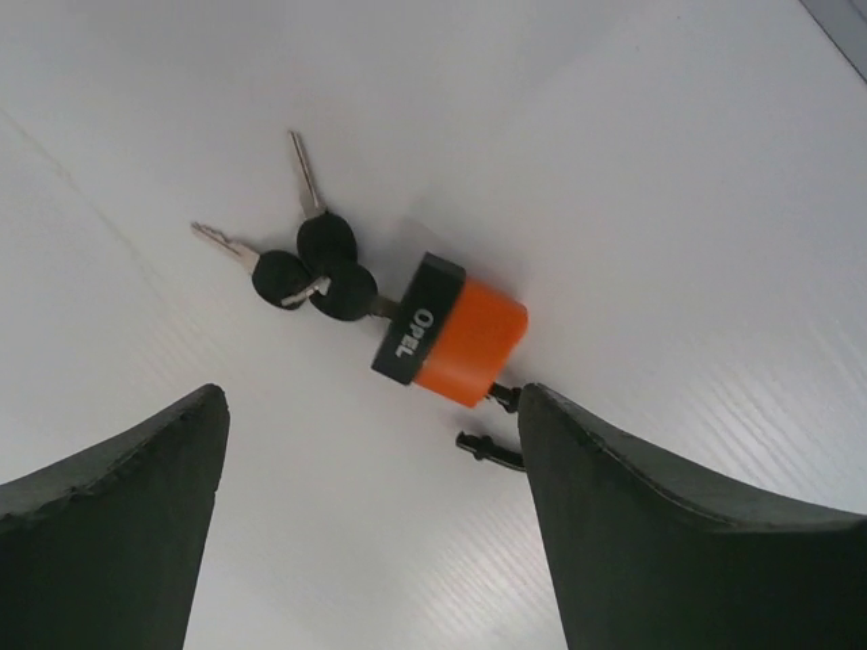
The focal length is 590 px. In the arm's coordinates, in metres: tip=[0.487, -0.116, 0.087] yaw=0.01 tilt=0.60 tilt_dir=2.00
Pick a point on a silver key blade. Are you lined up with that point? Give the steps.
Silver key blade: pixel (226, 244)
Going straight down, the gripper lands at: (417, 323)
Offset right in the picture ≈ -0.080 m
Offset up in the picture ≈ 0.021 m
Picture right, in the arm's axes = (cos(yaw), sin(yaw)) = (cos(0.01), sin(0.01)) = (1.000, 0.010)
Picture up, in the arm's axes = (-sin(yaw), cos(yaw)) = (-0.010, 1.000)
Move = offset right × picture right + offset up × picture up = -0.080 × (1.000, 0.010) + 0.021 × (-0.010, 1.000) = (-0.080, 0.020) m
Target = tip + move = (0.487, -0.116) + (-0.080, 0.020) = (0.407, -0.096) m
Distance to move = √((-0.080)² + 0.020²) = 0.082 m
Lined up (within 0.02 m)? 0.082 ≥ 0.02, so no
